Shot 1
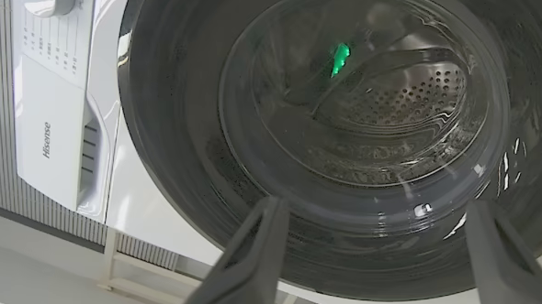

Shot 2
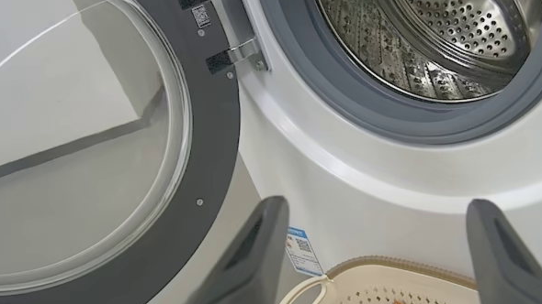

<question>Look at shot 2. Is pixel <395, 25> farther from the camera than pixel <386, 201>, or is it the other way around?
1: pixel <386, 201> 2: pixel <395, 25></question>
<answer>2: pixel <395, 25></answer>
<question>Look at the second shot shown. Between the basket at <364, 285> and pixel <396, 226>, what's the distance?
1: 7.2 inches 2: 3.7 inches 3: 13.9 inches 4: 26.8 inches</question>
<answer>2: 3.7 inches</answer>
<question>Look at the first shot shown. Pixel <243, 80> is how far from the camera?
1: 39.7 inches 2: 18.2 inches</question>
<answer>2: 18.2 inches</answer>
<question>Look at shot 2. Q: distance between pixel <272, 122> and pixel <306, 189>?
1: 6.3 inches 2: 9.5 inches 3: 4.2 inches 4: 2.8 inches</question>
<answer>3: 4.2 inches</answer>
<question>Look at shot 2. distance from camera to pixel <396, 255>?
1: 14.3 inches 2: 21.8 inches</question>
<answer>2: 21.8 inches</answer>
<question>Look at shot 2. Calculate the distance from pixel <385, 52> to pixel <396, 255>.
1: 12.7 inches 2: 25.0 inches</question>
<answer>1: 12.7 inches</answer>
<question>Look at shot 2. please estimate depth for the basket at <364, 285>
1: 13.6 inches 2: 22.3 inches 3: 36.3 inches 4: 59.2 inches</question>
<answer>2: 22.3 inches</answer>
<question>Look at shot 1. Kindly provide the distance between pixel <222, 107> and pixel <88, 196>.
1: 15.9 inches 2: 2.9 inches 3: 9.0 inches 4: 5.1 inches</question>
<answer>3: 9.0 inches</answer>
